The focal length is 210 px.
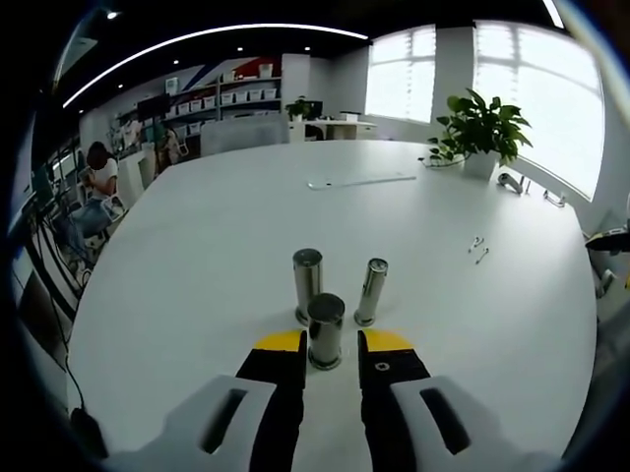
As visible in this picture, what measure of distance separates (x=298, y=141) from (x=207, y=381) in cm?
288.6

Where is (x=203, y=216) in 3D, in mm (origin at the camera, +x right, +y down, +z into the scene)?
(-210, -39, 304)

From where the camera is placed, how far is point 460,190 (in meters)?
0.469

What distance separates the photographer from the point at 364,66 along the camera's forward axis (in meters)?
3.154

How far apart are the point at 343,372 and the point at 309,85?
221.22 inches

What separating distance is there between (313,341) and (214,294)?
12.3 centimetres

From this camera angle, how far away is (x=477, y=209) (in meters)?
0.373

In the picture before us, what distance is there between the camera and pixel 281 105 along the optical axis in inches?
160.27

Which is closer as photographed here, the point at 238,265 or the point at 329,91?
the point at 238,265

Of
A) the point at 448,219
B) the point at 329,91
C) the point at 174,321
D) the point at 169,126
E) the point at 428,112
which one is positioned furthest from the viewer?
the point at 329,91

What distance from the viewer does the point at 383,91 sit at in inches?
119.04

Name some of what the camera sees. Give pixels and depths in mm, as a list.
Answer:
- thicker pin (307, 282): 138 mm
- slimmer pin (371, 290): 139 mm

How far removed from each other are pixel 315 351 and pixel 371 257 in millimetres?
139

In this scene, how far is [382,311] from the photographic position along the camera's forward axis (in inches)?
6.86

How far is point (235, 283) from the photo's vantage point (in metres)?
0.193

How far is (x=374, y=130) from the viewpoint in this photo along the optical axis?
294.2 cm

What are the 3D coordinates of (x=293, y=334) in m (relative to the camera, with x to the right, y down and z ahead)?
(-0.018, 0.050, 0.101)

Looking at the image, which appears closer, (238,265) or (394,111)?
(238,265)
